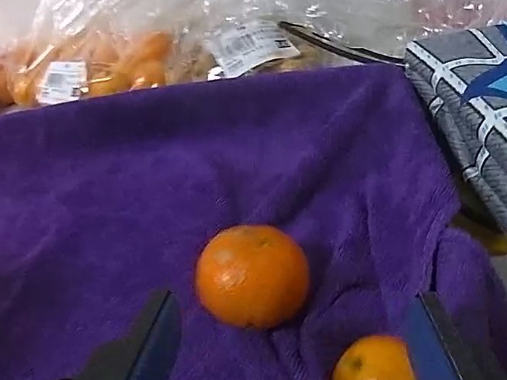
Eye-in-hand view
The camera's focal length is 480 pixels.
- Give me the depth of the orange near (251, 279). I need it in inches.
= 6.5
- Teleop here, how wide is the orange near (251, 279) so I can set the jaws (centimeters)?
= 4.2
